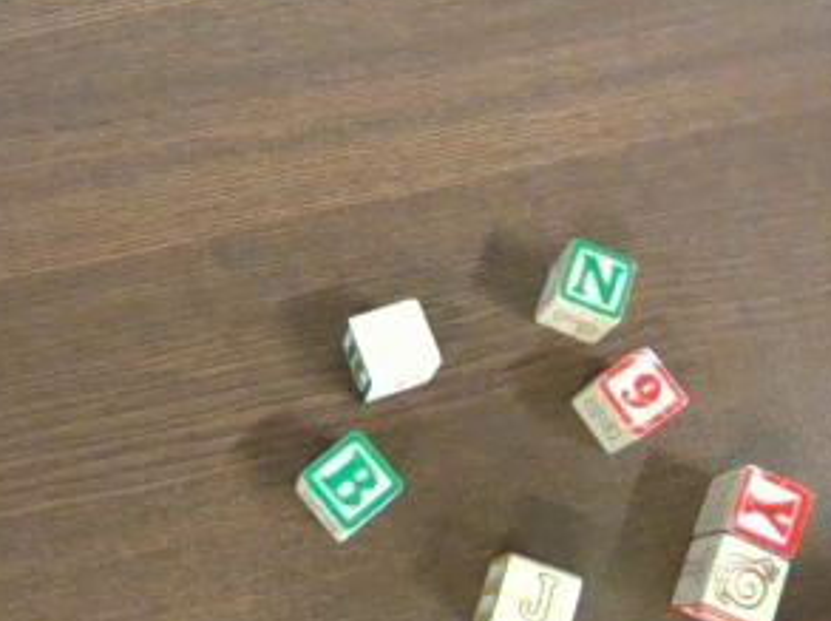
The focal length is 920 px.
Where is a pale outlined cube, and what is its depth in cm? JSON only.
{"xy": [528, 594], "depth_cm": 35.8}
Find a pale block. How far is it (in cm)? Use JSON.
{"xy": [730, 582], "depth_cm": 36.8}
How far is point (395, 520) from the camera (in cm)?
39.1
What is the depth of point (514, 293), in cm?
42.5
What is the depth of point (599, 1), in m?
0.473
